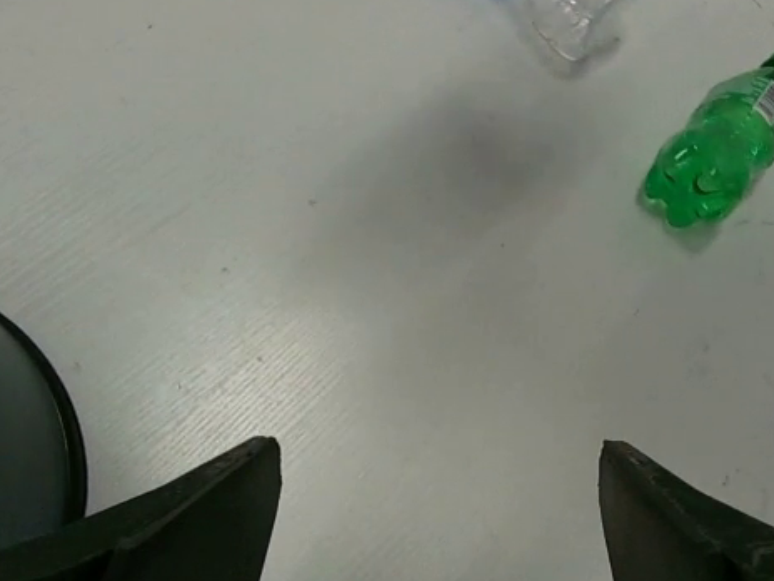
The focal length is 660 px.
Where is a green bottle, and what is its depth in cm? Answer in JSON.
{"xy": [714, 134], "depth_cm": 40.2}
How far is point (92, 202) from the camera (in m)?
0.349
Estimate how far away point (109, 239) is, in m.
0.347
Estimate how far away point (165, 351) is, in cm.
34.1
